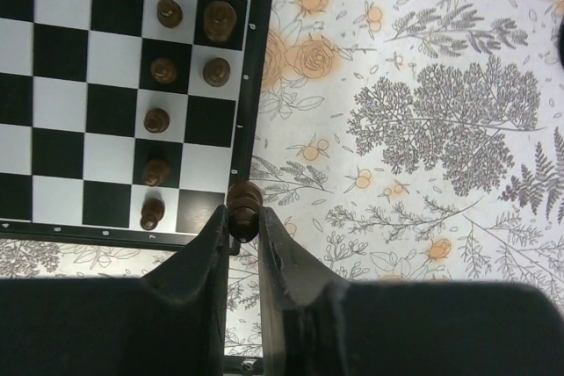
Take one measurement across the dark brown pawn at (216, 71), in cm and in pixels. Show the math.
Physical span ~ 1.7 cm
Endpoints: (216, 58), (216, 86)
Span in pixels = 86 - 58 = 28 px
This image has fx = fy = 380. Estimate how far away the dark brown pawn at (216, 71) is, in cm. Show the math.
Distance from the camera = focal length * physical span / span in pixels = 380 * 1.7 / 28 = 23.1 cm
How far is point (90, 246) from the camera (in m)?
0.28
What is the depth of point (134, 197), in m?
0.26
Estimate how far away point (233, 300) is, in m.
0.30
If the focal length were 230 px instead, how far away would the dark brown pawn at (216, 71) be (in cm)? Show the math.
Distance from the camera = focal length * physical span / span in pixels = 230 * 1.7 / 28 = 14.0 cm
